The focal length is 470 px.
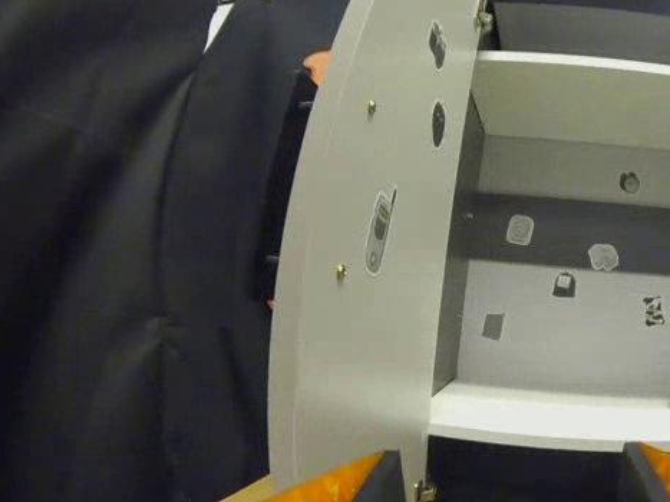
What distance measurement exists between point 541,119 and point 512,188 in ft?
0.455

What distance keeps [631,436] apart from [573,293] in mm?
332

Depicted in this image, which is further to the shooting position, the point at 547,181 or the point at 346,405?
the point at 547,181

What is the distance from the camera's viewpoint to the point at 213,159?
111.6 cm

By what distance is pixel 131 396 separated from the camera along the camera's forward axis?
935 mm

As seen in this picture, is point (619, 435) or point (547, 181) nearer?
point (619, 435)

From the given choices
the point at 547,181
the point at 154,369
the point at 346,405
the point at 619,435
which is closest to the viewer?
the point at 346,405

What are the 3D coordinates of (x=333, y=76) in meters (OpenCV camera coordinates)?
(-0.006, -0.096, 0.215)

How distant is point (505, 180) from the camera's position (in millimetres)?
691

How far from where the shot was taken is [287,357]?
7.72 inches

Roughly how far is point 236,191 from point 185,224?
16.0 centimetres

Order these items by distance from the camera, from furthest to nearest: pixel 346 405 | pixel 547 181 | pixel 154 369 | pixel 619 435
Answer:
pixel 154 369 → pixel 547 181 → pixel 619 435 → pixel 346 405

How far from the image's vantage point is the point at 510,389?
616 mm

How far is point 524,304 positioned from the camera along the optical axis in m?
0.665

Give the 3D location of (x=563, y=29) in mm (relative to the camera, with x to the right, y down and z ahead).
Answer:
(331, -412, 589)

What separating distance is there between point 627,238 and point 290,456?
0.644 m

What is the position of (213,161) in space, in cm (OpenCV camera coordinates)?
(-31.9, -24.3, 111.6)

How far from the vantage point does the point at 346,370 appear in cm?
24.2

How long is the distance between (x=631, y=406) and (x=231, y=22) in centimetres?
144.2

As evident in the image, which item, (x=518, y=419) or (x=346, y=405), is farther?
(x=518, y=419)

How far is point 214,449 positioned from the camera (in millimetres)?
1078

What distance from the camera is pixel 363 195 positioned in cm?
25.1

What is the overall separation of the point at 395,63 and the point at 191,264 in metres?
0.919
